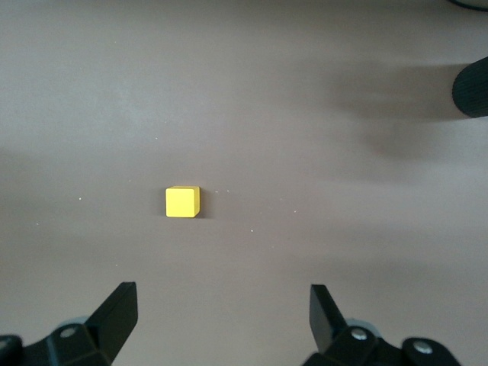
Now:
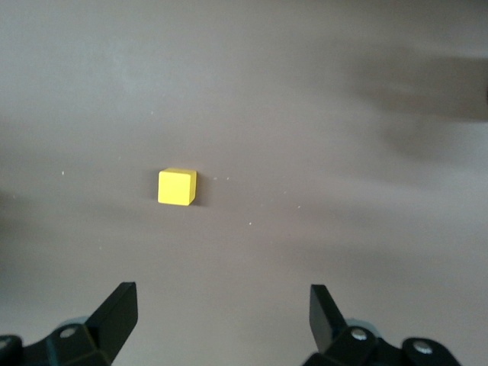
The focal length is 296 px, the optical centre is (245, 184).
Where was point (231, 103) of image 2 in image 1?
[225, 123]
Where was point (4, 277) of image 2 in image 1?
[29, 299]
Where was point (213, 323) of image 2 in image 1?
[225, 330]
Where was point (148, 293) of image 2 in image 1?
[162, 305]
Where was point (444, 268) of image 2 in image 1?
[438, 258]
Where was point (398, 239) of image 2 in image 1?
[390, 234]
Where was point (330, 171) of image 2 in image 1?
[320, 177]
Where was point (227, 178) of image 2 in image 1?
[227, 191]
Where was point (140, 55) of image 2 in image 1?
[143, 89]
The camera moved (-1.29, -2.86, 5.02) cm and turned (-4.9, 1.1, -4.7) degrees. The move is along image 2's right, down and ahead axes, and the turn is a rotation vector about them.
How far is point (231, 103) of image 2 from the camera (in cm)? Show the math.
In image 1: (225, 123)
Lens distortion: small
Corrected for the turn = (225, 123) rotated by (4.9, -1.1, 4.7) degrees = (225, 94)
Shift in y = 94 - 103 = -9 px, too small to triangulate
Depth ≈ 48.0 cm
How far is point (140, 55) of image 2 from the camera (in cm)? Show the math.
In image 1: (143, 89)
Lens distortion: small
Corrected for the turn = (143, 89) rotated by (4.9, -1.1, 4.7) degrees = (143, 51)
Shift in y = 51 - 55 = -4 px, too small to triangulate
Depth ≈ 47.1 cm
